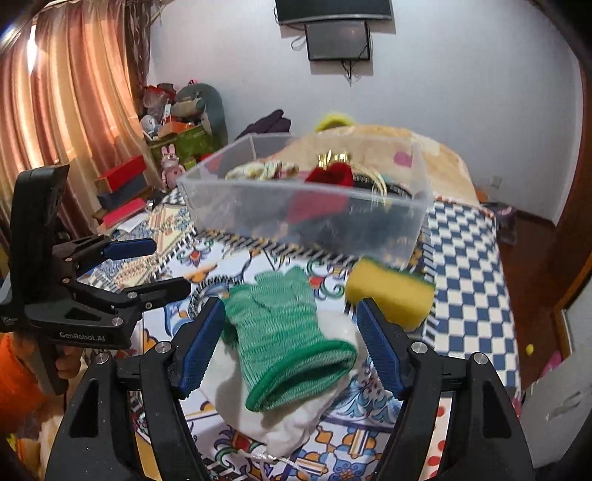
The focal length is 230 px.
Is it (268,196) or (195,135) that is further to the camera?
(195,135)

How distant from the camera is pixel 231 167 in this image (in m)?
0.305

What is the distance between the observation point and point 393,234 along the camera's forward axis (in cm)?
17.0

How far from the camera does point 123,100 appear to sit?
1.185m

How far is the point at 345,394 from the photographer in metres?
0.121

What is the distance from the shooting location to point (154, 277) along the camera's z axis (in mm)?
229

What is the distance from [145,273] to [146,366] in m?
0.220

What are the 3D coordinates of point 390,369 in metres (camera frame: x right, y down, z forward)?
(0.035, 0.043, 0.067)

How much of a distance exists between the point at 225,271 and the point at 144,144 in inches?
72.17

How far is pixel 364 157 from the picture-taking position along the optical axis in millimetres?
283

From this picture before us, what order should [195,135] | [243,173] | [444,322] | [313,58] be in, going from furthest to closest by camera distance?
1. [195,135]
2. [313,58]
3. [243,173]
4. [444,322]

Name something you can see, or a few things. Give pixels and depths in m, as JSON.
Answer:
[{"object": "white cloth", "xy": [296, 418], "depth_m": 0.095}]

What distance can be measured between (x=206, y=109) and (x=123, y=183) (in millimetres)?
944

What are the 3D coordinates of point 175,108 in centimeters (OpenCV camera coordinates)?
(-93.5, -112.2, 145.4)

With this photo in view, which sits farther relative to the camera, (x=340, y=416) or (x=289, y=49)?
(x=289, y=49)

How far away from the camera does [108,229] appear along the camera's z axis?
724 mm

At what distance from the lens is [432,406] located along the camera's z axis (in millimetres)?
43

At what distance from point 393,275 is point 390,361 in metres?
0.089
